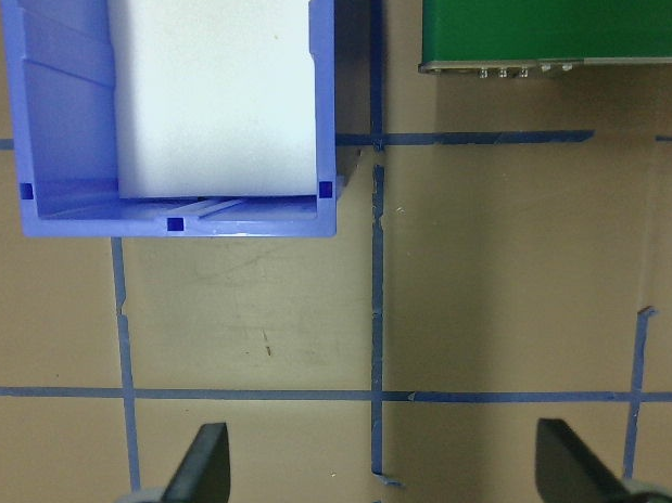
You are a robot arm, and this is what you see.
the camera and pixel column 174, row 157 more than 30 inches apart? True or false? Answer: False.
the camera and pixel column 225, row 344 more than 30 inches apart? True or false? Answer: False.
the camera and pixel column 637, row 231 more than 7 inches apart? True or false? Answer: True.
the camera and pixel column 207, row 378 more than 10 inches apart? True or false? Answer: True.
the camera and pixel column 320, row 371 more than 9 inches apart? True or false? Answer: True.
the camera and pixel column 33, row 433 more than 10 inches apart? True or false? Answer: True.
